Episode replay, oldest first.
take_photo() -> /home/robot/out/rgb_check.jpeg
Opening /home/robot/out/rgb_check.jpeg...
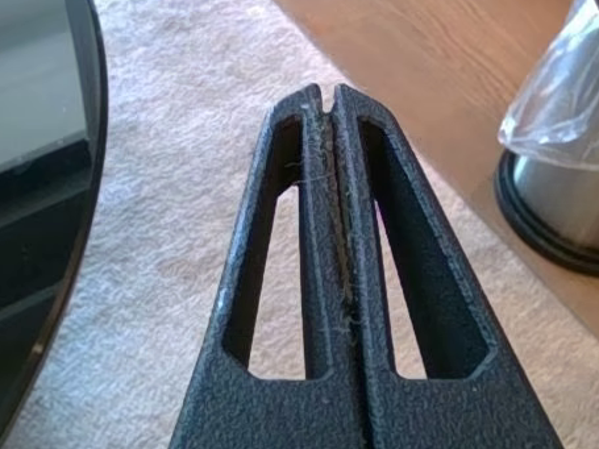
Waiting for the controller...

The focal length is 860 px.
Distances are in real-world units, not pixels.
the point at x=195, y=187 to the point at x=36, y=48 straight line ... 20.5 inches
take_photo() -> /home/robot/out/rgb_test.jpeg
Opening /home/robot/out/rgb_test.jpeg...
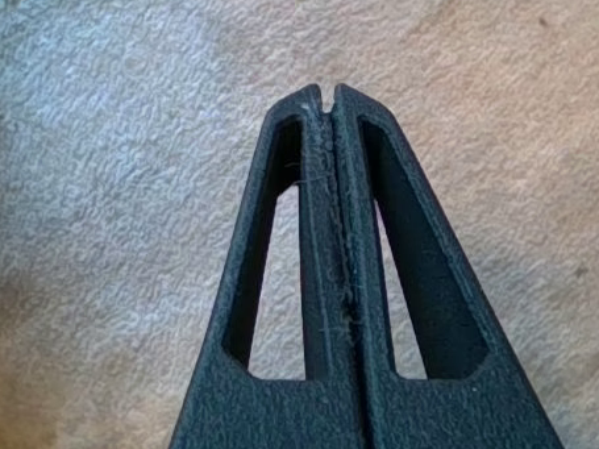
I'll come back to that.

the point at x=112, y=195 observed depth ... 25.3 inches
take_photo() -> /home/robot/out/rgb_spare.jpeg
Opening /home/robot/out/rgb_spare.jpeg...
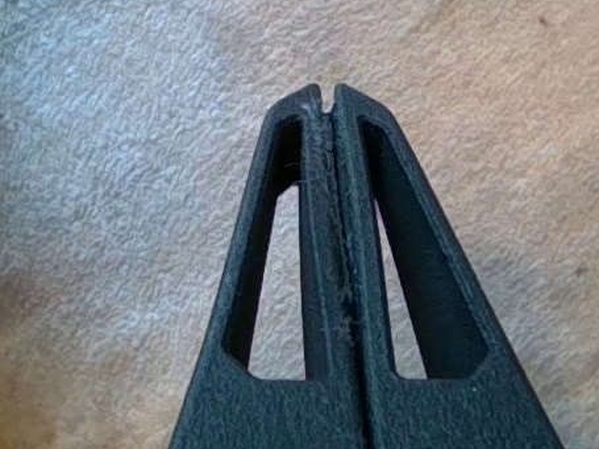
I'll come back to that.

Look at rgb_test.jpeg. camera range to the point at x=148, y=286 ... 25.5 inches
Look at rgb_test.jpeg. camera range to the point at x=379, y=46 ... 25.6 inches
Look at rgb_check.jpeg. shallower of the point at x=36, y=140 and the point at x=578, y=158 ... the point at x=36, y=140
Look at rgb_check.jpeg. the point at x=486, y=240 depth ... 40.1 inches
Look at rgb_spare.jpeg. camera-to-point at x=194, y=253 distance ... 25.5 inches
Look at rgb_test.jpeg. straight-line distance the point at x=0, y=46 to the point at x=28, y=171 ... 3.8 inches
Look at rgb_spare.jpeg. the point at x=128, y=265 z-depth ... 25.4 inches
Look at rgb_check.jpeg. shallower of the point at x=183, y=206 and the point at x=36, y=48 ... the point at x=36, y=48
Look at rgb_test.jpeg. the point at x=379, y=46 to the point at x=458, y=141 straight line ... 3.7 inches
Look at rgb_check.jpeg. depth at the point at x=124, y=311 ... 36.2 inches
